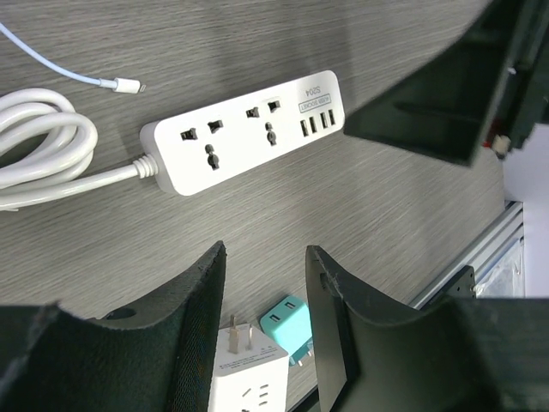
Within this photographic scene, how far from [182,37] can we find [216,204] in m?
0.12

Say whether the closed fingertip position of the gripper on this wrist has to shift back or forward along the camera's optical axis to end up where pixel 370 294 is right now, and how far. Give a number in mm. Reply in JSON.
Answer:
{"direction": "back", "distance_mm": 60}

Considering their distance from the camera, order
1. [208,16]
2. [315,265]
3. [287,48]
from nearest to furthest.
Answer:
1. [315,265]
2. [208,16]
3. [287,48]

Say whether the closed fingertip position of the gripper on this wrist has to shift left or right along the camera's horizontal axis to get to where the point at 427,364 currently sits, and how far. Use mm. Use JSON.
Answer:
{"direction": "right", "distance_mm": 23}

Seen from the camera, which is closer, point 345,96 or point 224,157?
point 224,157

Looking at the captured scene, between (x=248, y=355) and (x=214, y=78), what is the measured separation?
200mm

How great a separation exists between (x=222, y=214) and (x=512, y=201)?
24.28 inches

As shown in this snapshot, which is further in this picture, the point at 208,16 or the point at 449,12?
the point at 449,12

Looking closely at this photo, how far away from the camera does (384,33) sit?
0.34 m

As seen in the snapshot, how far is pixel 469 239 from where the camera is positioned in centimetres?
51.7

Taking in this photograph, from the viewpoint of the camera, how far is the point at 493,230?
22.19 inches

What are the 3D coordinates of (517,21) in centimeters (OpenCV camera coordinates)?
(11.1, -8.5, 15.3)

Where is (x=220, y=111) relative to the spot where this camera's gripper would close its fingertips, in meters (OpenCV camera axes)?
(-0.032, -0.081, 0.069)

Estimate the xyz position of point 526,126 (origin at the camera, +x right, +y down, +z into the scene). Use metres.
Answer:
(0.137, -0.044, 0.182)

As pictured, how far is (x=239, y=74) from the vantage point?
0.840 feet

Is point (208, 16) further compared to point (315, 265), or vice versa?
point (208, 16)

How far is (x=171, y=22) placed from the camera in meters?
0.22

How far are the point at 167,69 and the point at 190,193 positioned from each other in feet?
0.28

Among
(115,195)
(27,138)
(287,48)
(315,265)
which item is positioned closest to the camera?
(315,265)

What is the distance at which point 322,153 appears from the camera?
31.6cm

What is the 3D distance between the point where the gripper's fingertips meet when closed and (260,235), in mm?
137

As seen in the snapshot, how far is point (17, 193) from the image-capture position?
0.560 ft

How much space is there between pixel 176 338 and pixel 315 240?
10.46 inches

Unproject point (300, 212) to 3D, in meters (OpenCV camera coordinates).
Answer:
(0.023, 0.004, 0.309)

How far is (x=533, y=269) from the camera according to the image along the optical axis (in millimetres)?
653

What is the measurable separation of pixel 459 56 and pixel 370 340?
174 mm

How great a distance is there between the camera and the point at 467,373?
3.5cm
